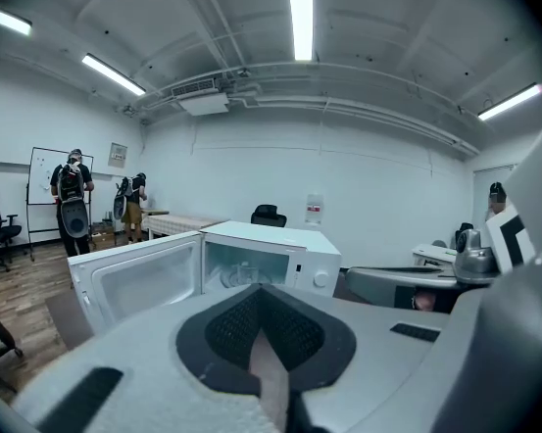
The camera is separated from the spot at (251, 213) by 9 feet.
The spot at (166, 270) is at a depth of 1 foot.
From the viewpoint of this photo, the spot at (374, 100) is 6 feet away.
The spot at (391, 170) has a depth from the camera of 8 feet.
